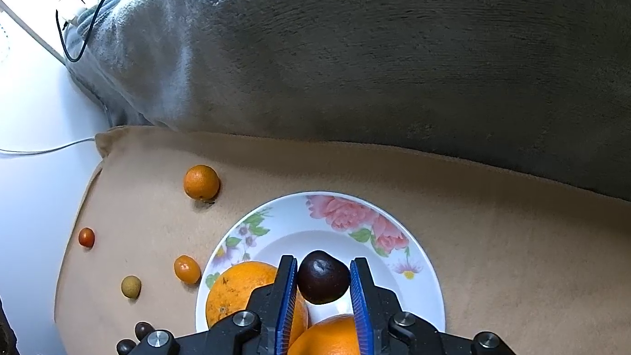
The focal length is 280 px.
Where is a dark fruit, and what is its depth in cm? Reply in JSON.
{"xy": [322, 281], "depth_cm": 11.2}
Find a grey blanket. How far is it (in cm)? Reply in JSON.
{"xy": [519, 39], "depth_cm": 7.9}
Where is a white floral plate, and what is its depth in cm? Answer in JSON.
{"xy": [345, 226], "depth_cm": 18.7}
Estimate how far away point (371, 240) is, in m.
0.177
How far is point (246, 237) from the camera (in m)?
0.207
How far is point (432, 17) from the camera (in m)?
0.091
